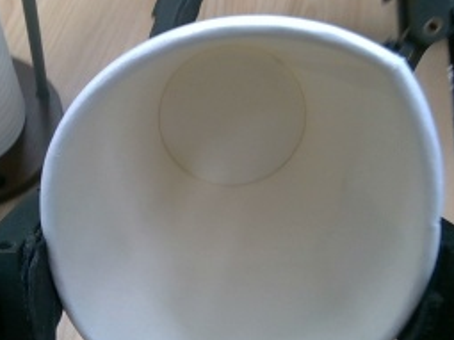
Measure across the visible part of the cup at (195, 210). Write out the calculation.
True size ≈ 7.3 cm
Endpoints: (41, 210), (442, 210)
Size in the image = 442 − 41 = 401 px
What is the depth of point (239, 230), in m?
0.124
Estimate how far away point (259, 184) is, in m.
0.144
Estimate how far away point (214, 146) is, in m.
0.144
